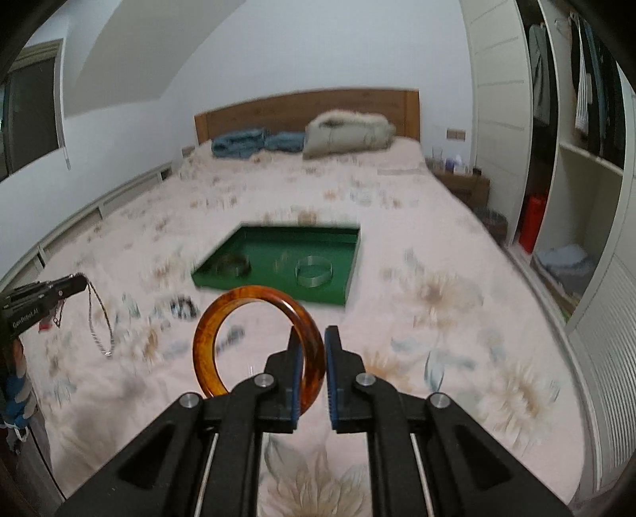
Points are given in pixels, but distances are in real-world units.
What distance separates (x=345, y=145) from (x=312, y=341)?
1.377 m

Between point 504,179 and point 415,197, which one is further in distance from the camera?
point 504,179

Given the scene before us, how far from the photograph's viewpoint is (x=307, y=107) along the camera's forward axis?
1561 millimetres

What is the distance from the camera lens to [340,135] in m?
1.248

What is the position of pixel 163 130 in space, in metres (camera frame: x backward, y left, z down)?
(-1.815, 1.511, -1.376)

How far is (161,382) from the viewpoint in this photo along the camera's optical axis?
27.2cm

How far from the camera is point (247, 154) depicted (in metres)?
1.496

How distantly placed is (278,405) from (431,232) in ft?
1.859

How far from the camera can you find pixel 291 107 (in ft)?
5.174

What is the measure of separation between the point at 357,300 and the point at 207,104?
7.209 feet

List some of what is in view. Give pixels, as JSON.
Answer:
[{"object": "amber bangle", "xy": [254, 342]}, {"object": "beaded bracelet", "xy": [183, 308]}]

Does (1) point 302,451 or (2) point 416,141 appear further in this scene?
(2) point 416,141

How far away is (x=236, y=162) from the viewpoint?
4.845 feet

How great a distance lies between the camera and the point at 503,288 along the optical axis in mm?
351

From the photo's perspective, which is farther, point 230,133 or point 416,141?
point 230,133

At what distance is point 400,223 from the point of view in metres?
0.585

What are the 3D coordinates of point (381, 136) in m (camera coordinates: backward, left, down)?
(-1.224, -0.386, -0.759)

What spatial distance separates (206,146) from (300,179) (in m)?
1.143
